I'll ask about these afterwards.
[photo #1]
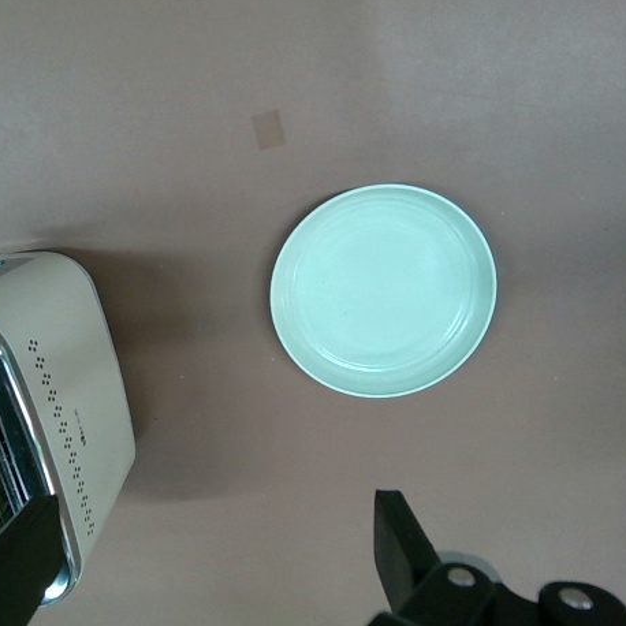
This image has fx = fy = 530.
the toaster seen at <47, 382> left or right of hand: Left.
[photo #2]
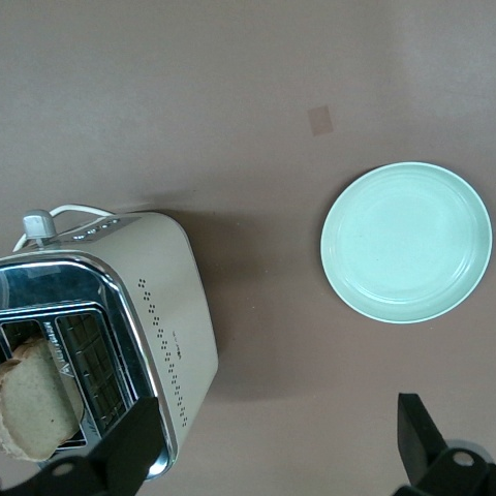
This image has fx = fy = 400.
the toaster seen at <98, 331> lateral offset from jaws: 186 mm left.
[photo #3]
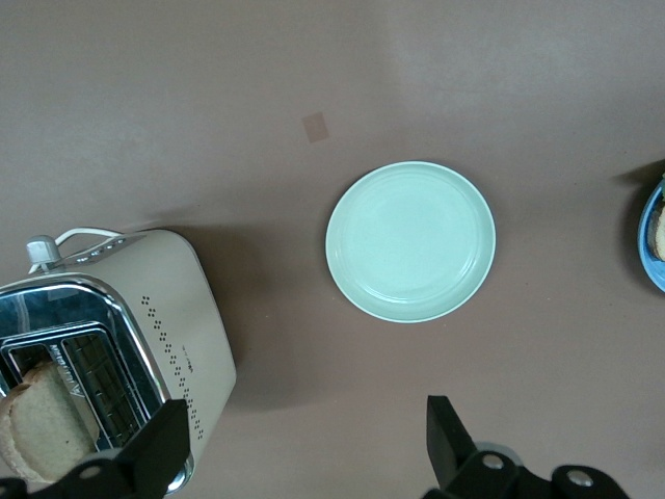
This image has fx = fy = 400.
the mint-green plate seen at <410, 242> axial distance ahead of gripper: 334 mm.
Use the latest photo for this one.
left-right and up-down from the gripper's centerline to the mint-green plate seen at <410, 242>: 100 mm right, 47 mm up.
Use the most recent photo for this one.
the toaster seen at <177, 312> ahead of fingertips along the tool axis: 257 mm.
